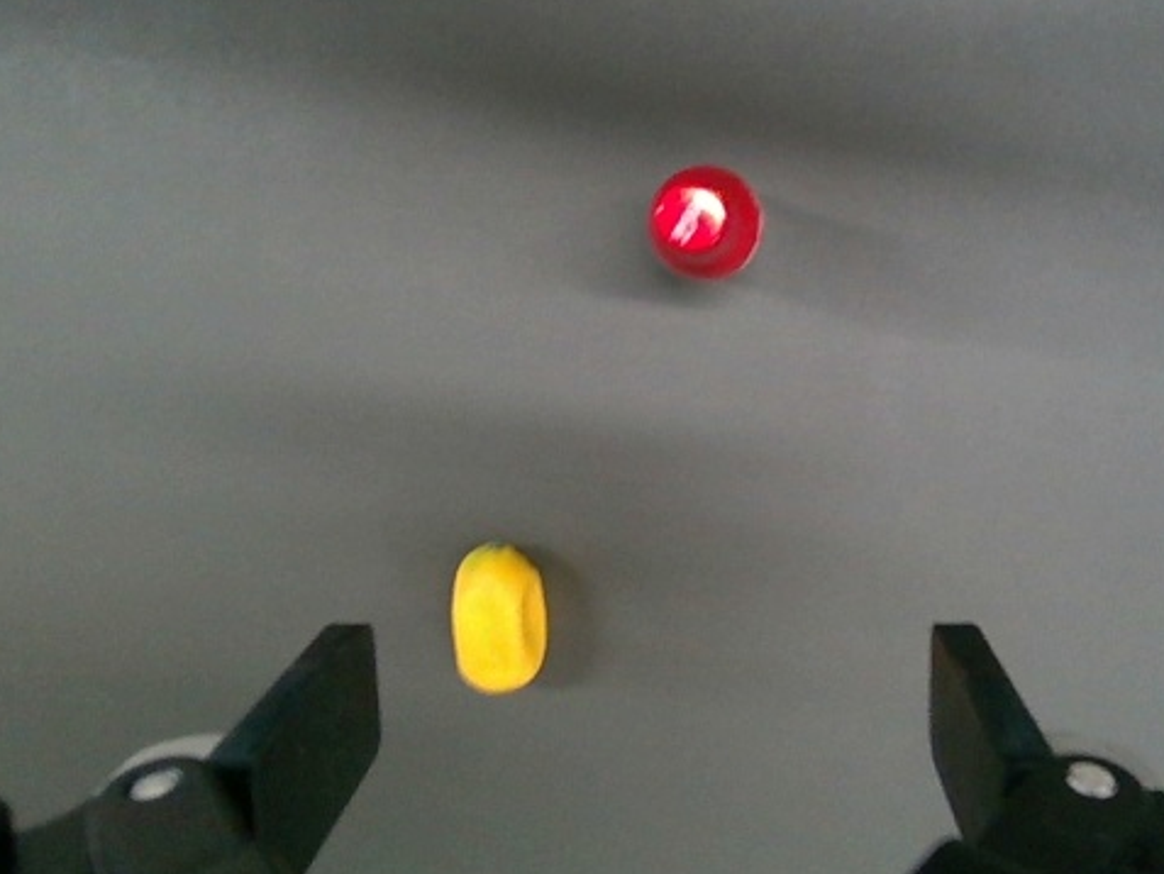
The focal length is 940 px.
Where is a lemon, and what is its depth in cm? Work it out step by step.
Pixel: (499, 616)
Opposite edges: (501, 545), (501, 694)
Span in pixels = 694 - 545 = 149 px
Actual span ~ 8.2 cm
Depth = focal length * actual span / span in pixels = 940 * 8.2 / 149 = 51.7 cm
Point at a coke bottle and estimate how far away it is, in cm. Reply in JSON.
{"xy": [706, 218], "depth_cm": 37.8}
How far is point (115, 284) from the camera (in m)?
0.549
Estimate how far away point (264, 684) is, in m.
0.559
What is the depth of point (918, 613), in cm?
53.7
